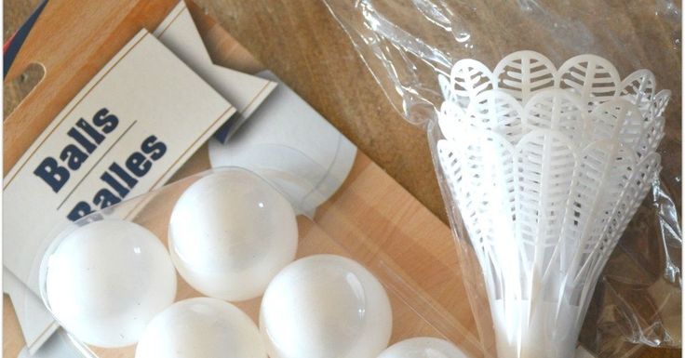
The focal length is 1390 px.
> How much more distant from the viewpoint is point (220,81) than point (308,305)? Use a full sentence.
The front-to-back separation from point (308,305) back to point (220,81) is 68 mm.
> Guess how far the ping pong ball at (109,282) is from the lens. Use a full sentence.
In camera coordinates, the ping pong ball at (109,282) has a depth of 425 mm.
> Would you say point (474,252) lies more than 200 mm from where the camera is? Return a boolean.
True
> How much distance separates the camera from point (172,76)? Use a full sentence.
The depth of point (172,76) is 481 mm.
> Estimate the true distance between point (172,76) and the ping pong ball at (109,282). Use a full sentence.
The ping pong ball at (109,282) lies at a distance from point (172,76) of about 88 mm.
